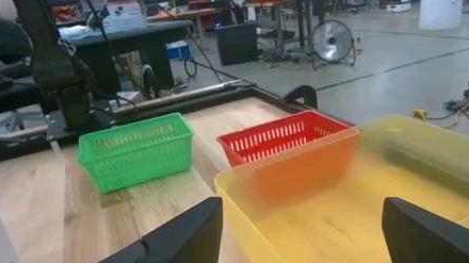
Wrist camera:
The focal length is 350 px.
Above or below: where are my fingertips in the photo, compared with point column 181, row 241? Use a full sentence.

In the photo, the fingertips are above point column 181, row 241.

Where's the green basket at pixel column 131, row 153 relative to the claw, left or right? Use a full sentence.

Compared with the jaws, the green basket at pixel column 131, row 153 is off to the left.

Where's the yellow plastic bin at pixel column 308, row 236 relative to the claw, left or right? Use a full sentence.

Compared with the jaws, the yellow plastic bin at pixel column 308, row 236 is off to the right.

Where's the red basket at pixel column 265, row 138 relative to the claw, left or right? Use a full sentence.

Compared with the jaws, the red basket at pixel column 265, row 138 is off to the left.

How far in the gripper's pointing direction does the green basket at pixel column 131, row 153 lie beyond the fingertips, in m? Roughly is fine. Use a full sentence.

Looking down the gripper's axis, the fingertips are behind the green basket at pixel column 131, row 153 by 0.33 metres.

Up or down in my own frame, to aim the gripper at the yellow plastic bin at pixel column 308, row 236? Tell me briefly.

The gripper should go down.

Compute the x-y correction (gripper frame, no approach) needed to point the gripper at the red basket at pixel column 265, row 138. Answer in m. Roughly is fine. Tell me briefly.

You'd move 0.02 metres to the left and 0.10 metres down.

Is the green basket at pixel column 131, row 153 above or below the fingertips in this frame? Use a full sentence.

The green basket at pixel column 131, row 153 appears above the fingertips in the frame.

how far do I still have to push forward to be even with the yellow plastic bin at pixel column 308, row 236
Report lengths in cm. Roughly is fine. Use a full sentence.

The gripper's remaining advance to be level with the yellow plastic bin at pixel column 308, row 236 is 20 centimetres.

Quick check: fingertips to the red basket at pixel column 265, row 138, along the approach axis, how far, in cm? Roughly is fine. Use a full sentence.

The forward offset of the red basket at pixel column 265, row 138 from the gripper's fingertips along the gripper's axis is 36 centimetres.

